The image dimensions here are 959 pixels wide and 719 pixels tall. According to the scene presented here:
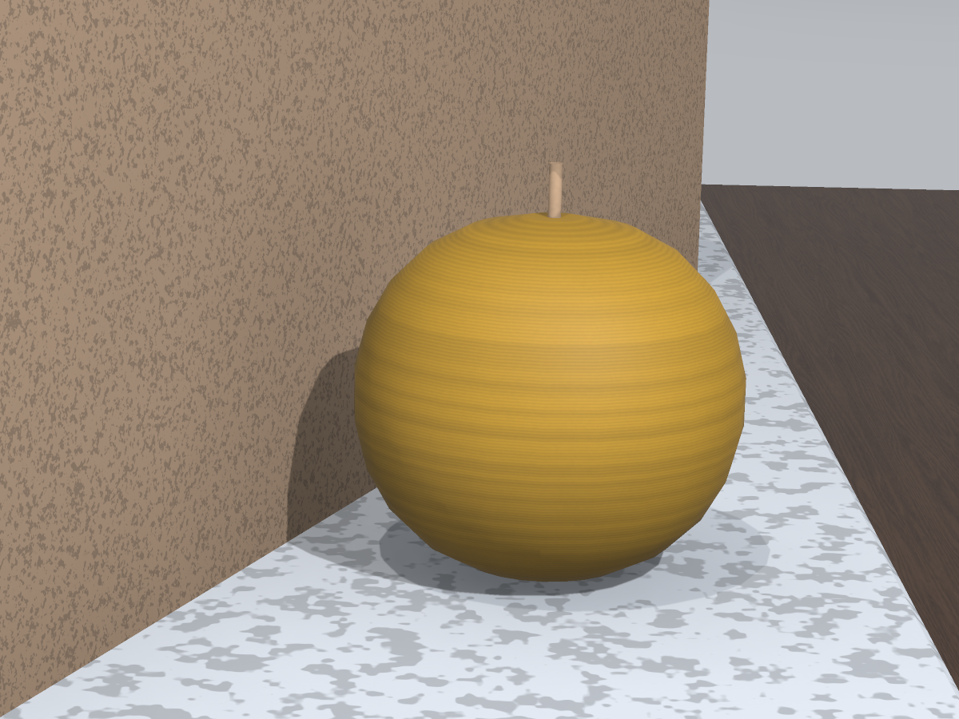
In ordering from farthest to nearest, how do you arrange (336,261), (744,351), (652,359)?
(744,351) → (336,261) → (652,359)

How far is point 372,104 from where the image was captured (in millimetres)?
518

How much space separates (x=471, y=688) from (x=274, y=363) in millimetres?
93

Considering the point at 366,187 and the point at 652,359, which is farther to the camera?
the point at 366,187

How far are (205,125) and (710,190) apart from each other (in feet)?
15.632

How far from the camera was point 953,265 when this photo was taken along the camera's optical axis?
4.406 m

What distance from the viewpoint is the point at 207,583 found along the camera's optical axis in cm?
46.8

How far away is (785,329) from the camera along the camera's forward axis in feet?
12.614

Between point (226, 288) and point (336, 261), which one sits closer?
point (226, 288)

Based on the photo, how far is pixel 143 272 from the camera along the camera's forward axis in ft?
1.420

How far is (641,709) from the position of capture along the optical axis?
16.29 inches

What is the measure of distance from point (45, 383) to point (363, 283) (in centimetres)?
12.7

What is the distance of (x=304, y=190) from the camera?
0.491 m

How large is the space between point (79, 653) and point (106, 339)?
0.053 m

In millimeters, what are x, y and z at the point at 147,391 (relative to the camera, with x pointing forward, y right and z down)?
(439, -58, 5)

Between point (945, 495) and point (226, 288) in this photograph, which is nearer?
point (226, 288)

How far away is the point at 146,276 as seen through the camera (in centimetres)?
43.4

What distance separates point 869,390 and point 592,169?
285.5cm

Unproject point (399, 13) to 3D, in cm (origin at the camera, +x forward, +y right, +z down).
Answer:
(52.6, -1.7, -7.2)

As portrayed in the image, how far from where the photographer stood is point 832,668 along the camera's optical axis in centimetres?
43.5

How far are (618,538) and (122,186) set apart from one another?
0.110 m

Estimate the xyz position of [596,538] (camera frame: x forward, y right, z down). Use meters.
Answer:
(0.454, 0.021, 0.032)

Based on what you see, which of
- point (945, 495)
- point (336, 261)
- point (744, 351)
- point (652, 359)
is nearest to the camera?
point (652, 359)
